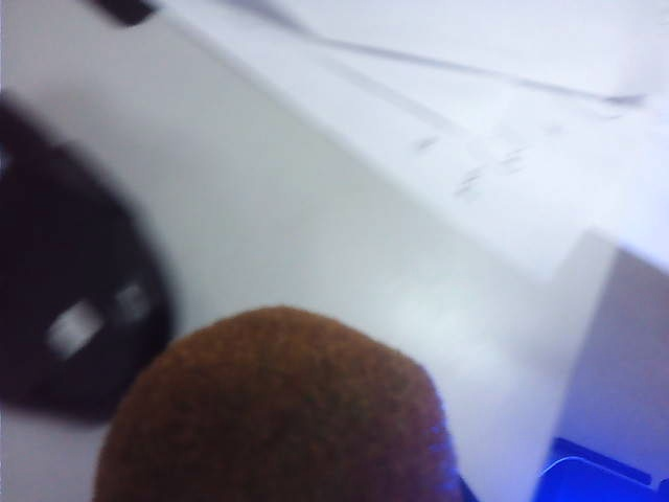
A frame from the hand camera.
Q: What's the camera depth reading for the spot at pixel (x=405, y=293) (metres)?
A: 0.179 meters
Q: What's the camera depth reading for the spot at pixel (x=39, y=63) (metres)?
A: 0.202 meters
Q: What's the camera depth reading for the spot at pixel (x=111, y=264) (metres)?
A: 0.130 meters
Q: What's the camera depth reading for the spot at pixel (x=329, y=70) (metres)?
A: 0.206 meters
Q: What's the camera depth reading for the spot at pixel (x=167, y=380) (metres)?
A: 0.070 meters
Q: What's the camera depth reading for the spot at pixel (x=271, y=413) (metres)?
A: 0.068 meters
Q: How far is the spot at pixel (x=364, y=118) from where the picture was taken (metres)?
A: 0.200 meters
